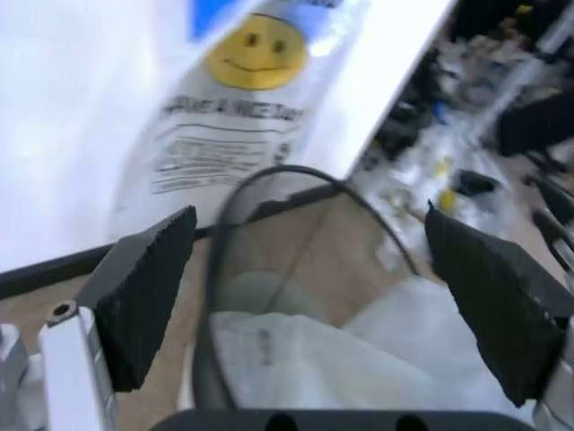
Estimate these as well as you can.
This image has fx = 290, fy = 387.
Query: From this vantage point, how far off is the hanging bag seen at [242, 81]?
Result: The depth is 39.1 centimeters.
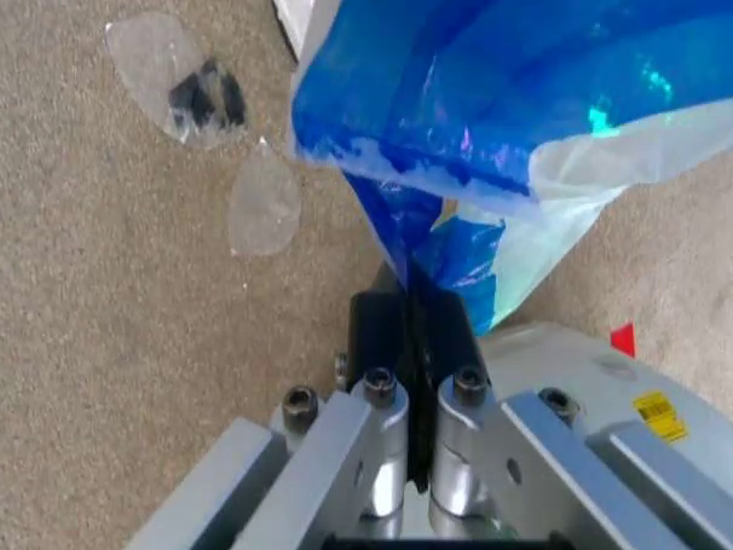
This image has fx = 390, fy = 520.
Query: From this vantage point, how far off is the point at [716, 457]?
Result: The depth is 28.9 centimeters.
